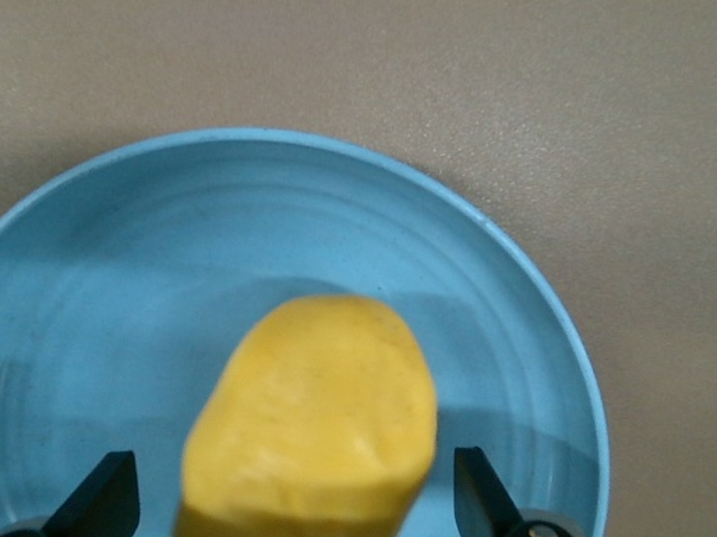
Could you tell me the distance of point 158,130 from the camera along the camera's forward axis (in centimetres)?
15.3

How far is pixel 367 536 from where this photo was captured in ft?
0.49

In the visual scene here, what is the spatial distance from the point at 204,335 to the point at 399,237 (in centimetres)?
6.4

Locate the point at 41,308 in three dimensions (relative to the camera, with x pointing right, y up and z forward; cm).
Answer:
(-9.1, -1.2, 15.0)

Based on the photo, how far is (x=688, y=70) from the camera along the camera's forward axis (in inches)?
5.96

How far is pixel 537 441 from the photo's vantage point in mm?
154

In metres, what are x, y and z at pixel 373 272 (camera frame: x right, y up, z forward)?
(0.004, -0.001, 0.154)

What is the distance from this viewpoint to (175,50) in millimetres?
149

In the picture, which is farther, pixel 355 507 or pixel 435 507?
pixel 435 507

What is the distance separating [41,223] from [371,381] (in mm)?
96

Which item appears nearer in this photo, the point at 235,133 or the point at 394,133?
the point at 235,133

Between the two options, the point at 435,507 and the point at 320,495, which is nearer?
the point at 320,495

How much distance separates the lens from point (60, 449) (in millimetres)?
161

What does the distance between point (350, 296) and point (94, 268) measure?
0.07m

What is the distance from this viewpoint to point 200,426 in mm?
150

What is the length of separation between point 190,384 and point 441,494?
0.272 feet

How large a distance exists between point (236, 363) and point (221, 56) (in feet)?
0.28

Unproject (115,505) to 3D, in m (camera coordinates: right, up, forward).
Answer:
(-0.061, -0.060, 0.132)

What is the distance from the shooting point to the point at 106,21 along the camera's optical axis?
5.81 inches

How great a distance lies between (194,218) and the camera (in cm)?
14.9

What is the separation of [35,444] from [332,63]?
144 mm
